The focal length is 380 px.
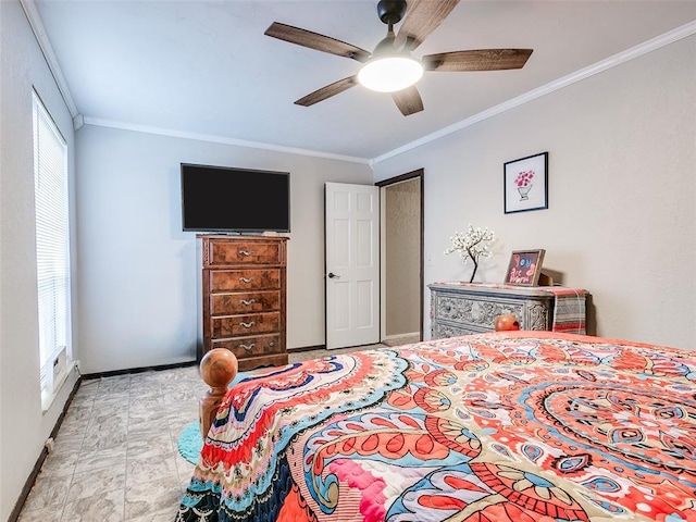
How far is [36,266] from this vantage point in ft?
6.84

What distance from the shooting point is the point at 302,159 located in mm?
4617

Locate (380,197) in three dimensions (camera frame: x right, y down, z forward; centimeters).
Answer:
(42, -84, 498)

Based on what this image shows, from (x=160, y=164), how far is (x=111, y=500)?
3.06 m

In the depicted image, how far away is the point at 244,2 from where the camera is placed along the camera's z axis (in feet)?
6.28

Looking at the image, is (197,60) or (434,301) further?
(434,301)

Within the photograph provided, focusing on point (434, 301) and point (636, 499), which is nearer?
point (636, 499)

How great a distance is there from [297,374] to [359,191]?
3.84m

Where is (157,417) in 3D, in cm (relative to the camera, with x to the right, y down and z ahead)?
(-137, 112, 271)

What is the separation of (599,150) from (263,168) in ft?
10.8

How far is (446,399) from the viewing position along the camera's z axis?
37.6 inches

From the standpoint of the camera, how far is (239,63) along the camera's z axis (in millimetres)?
2492

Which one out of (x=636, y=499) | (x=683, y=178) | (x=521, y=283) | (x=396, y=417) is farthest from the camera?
(x=521, y=283)

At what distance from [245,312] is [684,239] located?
3.36 meters

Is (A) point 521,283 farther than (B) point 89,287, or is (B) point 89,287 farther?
(B) point 89,287

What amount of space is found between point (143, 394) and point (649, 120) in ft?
13.7

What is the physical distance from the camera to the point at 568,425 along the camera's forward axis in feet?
2.65

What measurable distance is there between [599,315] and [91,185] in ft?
14.4

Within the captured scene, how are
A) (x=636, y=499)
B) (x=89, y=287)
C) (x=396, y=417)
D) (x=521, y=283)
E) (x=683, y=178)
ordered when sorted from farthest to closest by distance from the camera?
1. (x=89, y=287)
2. (x=521, y=283)
3. (x=683, y=178)
4. (x=396, y=417)
5. (x=636, y=499)

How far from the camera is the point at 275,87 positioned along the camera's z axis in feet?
9.36

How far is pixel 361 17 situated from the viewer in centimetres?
201

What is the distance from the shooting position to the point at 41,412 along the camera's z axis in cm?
212

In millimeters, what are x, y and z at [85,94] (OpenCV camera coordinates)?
(-2076, -1320, 2973)
